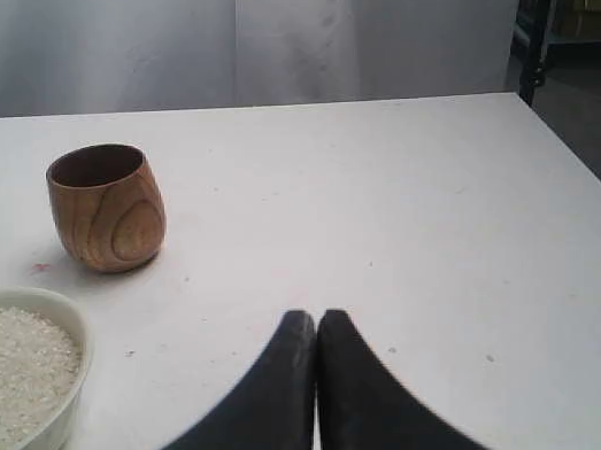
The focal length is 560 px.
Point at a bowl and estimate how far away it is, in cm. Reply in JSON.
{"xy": [49, 428], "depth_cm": 25.5}
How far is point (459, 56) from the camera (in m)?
0.889
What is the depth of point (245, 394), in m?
0.084
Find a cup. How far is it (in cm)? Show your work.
Position in the image: (107, 208)
Opposite edges: (87, 147), (128, 270)
Size in the image = sqrt((128 - 87)^2 + (270 - 147)^2) = 130 px
Actual size: about 9.6 cm
Distance from the camera = focal length * actual size / size in the image = 560 * 9.6 / 130 = 41.4 cm
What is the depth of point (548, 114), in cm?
270.2
